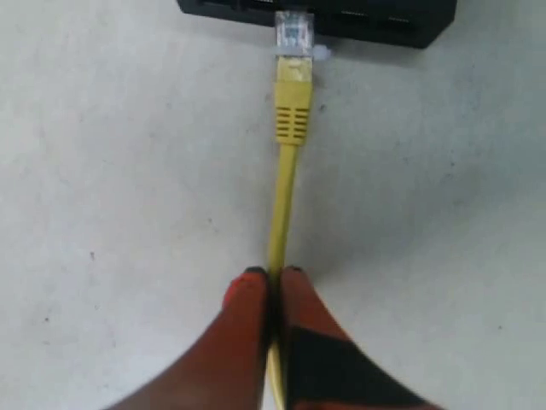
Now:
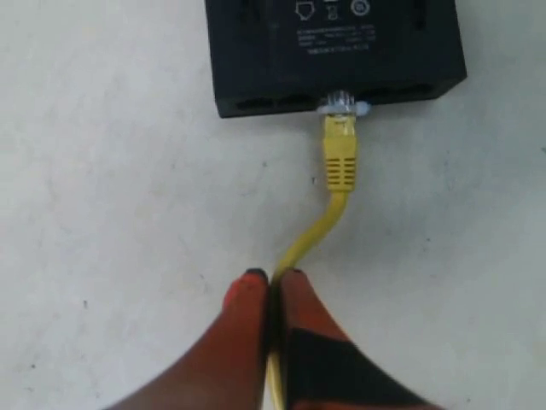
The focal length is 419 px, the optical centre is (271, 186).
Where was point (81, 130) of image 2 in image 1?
[68, 74]
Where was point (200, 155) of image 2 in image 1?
[196, 92]
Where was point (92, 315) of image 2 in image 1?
[101, 266]
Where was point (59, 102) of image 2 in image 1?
[42, 46]
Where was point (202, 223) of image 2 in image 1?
[205, 164]
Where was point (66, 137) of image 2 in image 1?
[53, 84]
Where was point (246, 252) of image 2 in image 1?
[254, 192]
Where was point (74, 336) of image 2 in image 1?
[85, 288]
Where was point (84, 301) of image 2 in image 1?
[91, 253]
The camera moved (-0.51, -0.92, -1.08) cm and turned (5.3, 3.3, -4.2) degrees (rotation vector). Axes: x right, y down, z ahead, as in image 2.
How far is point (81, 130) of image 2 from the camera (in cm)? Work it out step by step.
Same point in image 1: (68, 74)
Lens distortion: small
With the camera's turn undone = (68, 74) rotated by (-5.3, -3.3, 4.2) degrees = (50, 97)
Disparity in y = 97 − 130 = -33 px
Pixels from centre = 97 − 186 = -89 px
Depth = (focal length × move down − pixels from centre × move ahead) / disparity = (419 × (-0.92) − (-89) × (-1.08)) / (-33) = (-385.48 − 96.12) / (-33) = -481.6 / (-33) = 14.6 cm
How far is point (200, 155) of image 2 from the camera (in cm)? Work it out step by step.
Same point in image 1: (196, 92)
Lens distortion: small
With the camera's turn undone = (196, 92) rotated by (-5.3, -3.3, 4.2) degrees = (178, 125)
Disparity in y = 125 − 155 = -30 px
Pixels from centre = 125 − 186 = -61 px
Depth = (focal length × move down − pixels from centre × move ahead) / disparity = (419 × (-0.92) − (-61) × (-1.08)) / (-30) = (-385.48 − 65.88) / (-30) = -451.36 / (-30) = 15.0 cm
